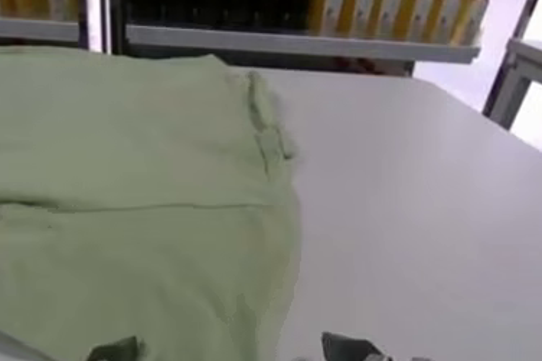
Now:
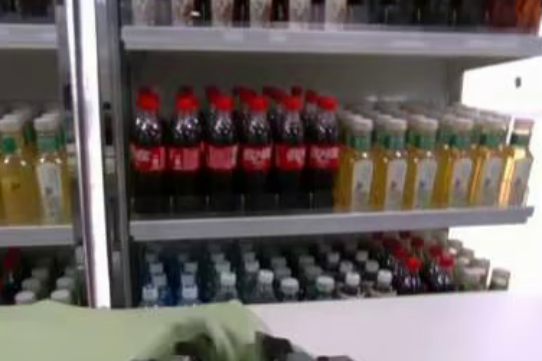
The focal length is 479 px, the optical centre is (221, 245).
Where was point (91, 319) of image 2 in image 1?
[104, 58]
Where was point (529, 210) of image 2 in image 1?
[476, 51]
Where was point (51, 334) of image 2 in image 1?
[78, 63]
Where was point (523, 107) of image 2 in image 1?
out of view
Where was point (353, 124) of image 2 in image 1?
out of view
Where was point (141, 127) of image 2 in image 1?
out of view
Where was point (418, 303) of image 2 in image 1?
[331, 75]
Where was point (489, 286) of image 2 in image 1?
hidden
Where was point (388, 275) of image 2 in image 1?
hidden
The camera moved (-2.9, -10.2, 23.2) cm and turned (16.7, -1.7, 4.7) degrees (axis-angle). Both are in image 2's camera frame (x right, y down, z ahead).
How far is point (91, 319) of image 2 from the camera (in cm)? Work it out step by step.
In image 1: (104, 58)
Lens distortion: small
With the camera's turn undone = (104, 58) rotated by (-16.7, 1.7, -4.7) degrees = (117, 216)
Shift in y = 216 - 319 = -103 px
Pixels from centre = 216 - 245 = -29 px
Depth = (focal length · move down - pixels from centre · move ahead) / shift = (479 · (-10.2) - (-29) · 23.2) / (-103) = (-4885.8 - (-672.8)) / (-103) = -4213 / (-103) = 40.9 cm
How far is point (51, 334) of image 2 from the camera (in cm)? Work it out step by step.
In image 1: (78, 63)
Lens distortion: small
With the camera's turn undone = (78, 63) rotated by (-16.7, 1.7, -4.7) degrees = (93, 222)
Shift in y = 222 - 334 = -112 px
Pixels from centre = 222 - 245 = -23 px
Depth = (focal length · move down - pixels from centre · move ahead) / shift = (479 · (-10.2) - (-23) · 23.2) / (-112) = (-4885.8 - (-533.6)) / (-112) = -4352.2 / (-112) = 38.9 cm
